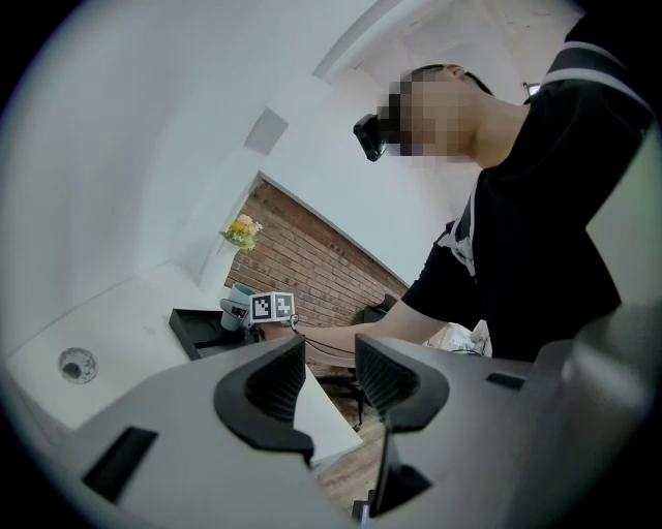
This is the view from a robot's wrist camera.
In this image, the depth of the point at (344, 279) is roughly 5 ft.
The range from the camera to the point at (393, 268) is 5 ft.
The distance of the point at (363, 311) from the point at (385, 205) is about 3 ft.
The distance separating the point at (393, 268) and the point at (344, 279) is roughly 2 ft.
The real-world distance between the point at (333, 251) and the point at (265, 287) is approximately 2 ft.
